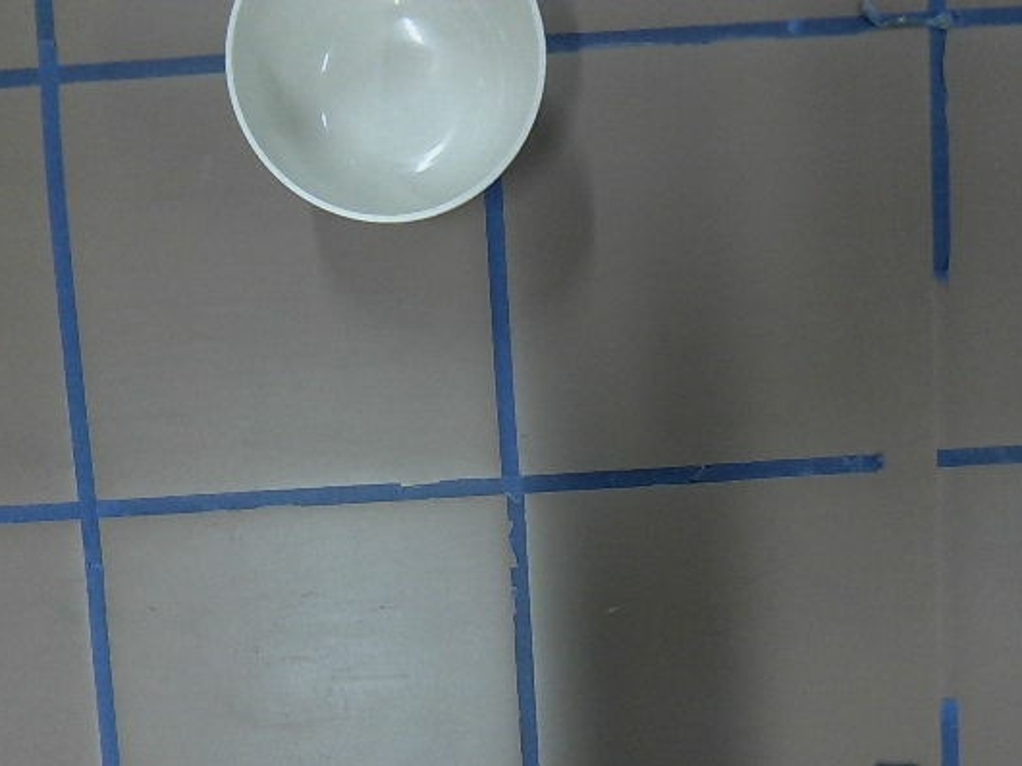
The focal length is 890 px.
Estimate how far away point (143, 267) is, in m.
0.493
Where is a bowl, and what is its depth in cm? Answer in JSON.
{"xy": [386, 107], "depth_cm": 47.7}
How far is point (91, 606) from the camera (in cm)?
50.7
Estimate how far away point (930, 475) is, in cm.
49.9
